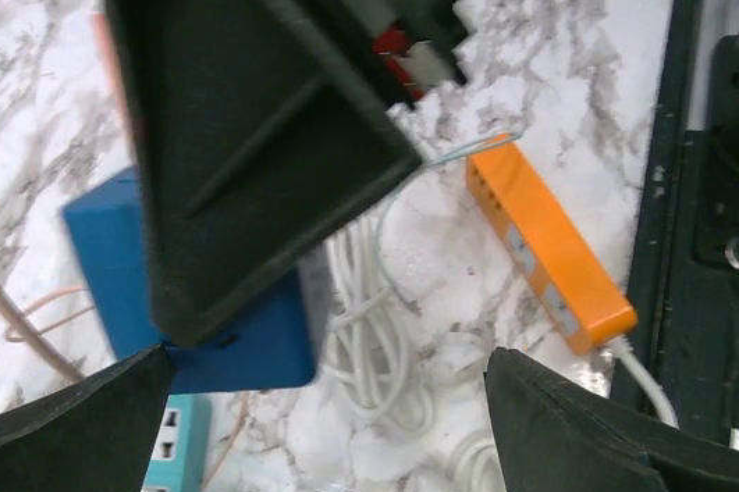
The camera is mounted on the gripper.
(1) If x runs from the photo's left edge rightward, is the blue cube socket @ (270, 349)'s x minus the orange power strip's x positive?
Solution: no
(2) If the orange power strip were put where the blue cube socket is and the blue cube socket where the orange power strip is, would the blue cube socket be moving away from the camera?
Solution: yes
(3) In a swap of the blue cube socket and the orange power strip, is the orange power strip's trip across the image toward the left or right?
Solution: left
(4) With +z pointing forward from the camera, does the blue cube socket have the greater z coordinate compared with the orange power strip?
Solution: no
